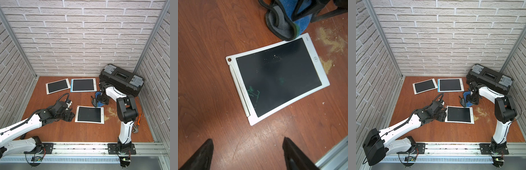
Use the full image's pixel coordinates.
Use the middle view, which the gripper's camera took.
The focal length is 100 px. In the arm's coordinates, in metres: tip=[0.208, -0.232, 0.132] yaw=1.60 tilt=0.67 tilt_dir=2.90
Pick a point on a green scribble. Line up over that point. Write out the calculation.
Green scribble: at (253, 92)
Spot straight below the gripper: (237, 122)
Gap right in the picture ≈ 0.037 m
Gap up in the picture ≈ 0.061 m
Picture right, in the arm's axes = (cos(yaw), sin(yaw)) = (cos(1.60), sin(1.60)) = (-0.029, 1.000)
Picture up, in the arm's axes = (-sin(yaw), cos(yaw)) = (-1.000, -0.029)
Move = gap right × picture right + gap up × picture up = 0.037 × (-0.029, 1.000) + 0.061 × (-1.000, -0.029) = (-0.062, 0.035) m
New position = tip + move = (0.208, -0.232) + (-0.062, 0.035) = (0.146, -0.197) m
Length of the move = √((-0.062)² + 0.035²) = 0.071 m
Lined up before the move (within 0.02 m)? 0.071 ≥ 0.02, so no
